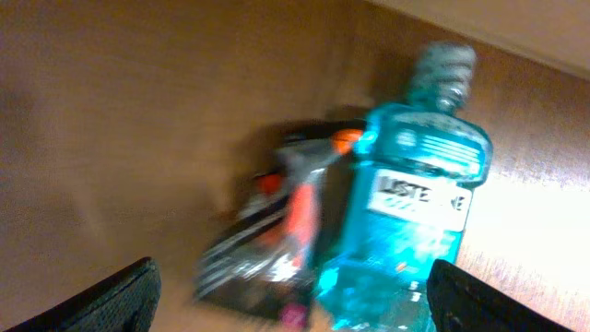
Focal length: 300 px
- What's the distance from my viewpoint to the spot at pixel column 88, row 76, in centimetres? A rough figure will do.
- 19cm
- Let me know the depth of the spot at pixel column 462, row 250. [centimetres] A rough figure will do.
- 20cm
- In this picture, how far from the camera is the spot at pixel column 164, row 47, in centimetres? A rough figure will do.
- 19cm
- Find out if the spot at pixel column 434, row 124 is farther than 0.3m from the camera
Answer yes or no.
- no
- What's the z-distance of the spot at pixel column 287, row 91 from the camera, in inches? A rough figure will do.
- 8in
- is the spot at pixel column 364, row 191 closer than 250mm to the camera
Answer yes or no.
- yes
